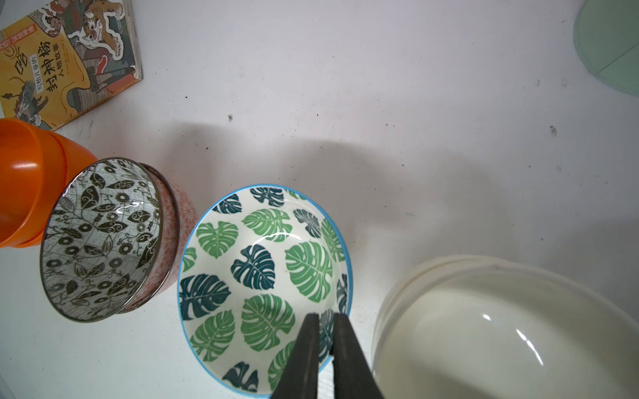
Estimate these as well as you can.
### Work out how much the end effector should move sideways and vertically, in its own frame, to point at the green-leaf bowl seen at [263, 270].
left by 5.1 cm; down by 4.9 cm

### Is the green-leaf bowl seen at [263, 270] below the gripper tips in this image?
no

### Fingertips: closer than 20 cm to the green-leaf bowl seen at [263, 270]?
yes

